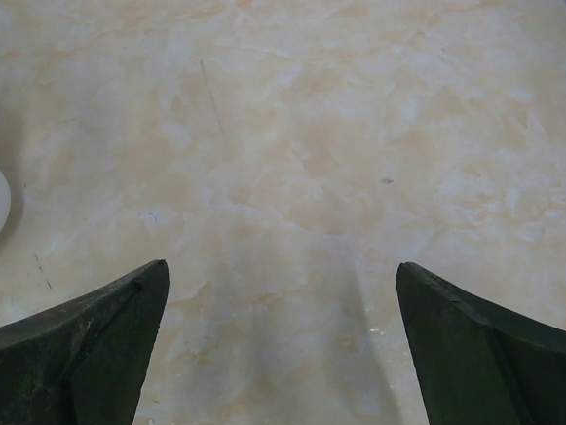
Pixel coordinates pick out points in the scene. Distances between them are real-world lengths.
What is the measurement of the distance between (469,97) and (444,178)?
6.6 centimetres

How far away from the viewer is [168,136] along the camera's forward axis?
243 mm

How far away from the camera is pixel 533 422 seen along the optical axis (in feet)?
0.219

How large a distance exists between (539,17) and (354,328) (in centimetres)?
26.8

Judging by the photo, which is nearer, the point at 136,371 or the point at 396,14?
the point at 136,371

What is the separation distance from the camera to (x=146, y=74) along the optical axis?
264 millimetres

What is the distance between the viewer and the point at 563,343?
74mm

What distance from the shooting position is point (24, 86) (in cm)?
26.2

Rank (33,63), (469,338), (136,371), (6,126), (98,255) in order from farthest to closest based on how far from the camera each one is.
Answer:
(33,63), (6,126), (98,255), (136,371), (469,338)

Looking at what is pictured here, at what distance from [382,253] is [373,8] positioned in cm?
19.1

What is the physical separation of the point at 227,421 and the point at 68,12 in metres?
0.304

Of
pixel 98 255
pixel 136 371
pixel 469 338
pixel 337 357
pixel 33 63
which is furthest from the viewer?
pixel 33 63

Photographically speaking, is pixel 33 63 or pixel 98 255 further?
pixel 33 63

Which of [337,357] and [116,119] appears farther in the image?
[116,119]

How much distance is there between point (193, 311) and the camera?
198 millimetres

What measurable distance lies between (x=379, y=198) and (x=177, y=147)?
0.416 feet

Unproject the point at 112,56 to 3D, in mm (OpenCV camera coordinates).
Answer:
(-120, -110, 271)

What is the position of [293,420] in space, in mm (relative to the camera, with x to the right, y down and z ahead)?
(5, 98, 176)

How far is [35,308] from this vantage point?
0.201 metres

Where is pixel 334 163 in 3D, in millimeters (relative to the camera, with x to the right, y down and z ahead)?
(31, -30, 232)

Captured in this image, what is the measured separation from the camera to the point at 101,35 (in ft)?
0.916

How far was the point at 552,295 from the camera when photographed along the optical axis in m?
0.196

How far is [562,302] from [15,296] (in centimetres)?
29.1
